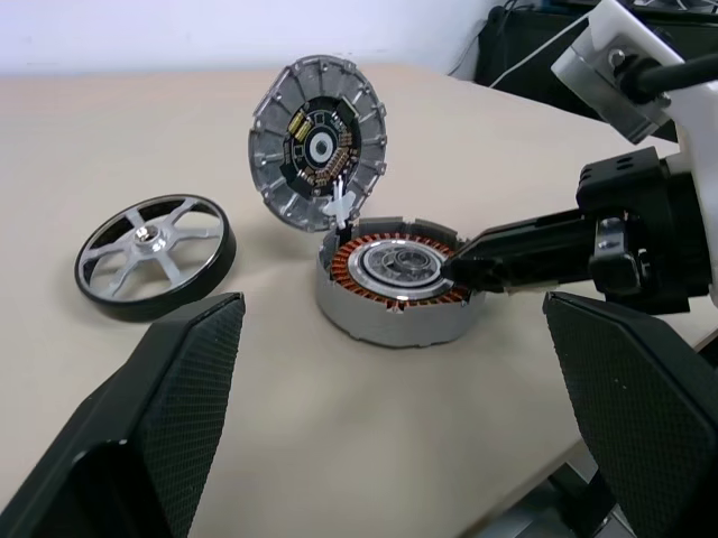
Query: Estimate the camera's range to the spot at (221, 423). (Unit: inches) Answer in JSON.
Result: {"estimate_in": 3.4}
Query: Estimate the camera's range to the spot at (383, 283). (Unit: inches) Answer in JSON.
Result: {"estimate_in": 8.9}
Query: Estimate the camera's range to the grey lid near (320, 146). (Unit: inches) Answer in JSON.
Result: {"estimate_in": 9.4}
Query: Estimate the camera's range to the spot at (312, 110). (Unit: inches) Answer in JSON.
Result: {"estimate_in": 9.0}
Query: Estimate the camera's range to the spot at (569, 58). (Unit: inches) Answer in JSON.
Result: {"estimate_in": 5.7}
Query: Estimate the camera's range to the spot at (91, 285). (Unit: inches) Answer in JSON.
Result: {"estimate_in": 9.2}
